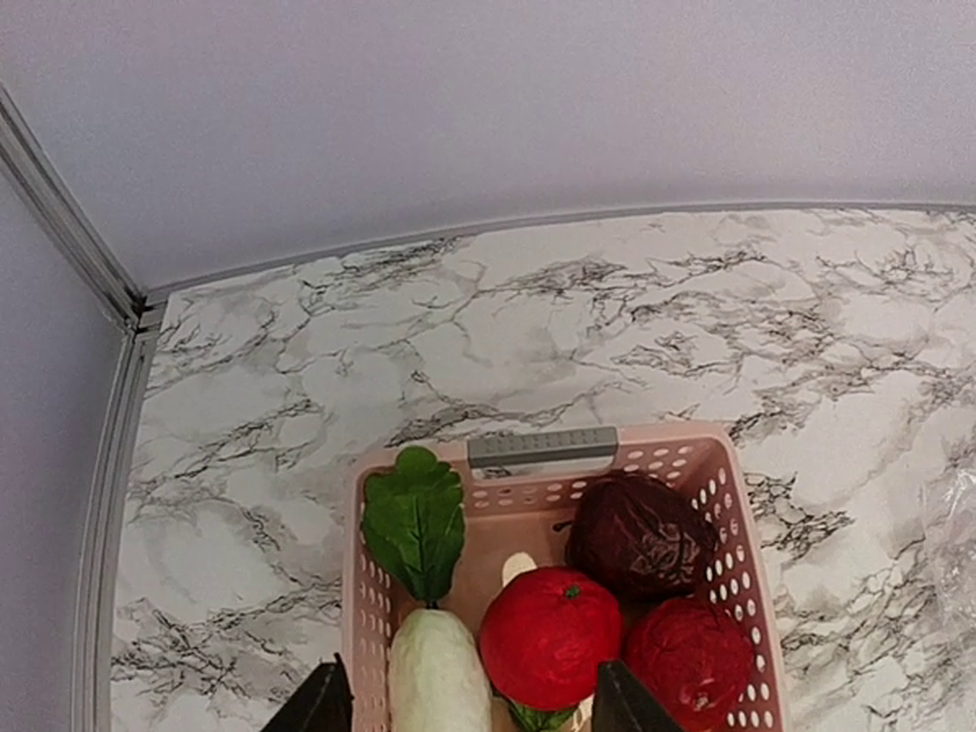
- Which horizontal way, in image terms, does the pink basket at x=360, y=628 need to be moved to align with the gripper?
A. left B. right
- B
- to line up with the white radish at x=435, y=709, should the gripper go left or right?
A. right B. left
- B
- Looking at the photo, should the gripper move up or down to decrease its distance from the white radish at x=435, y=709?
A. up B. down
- B
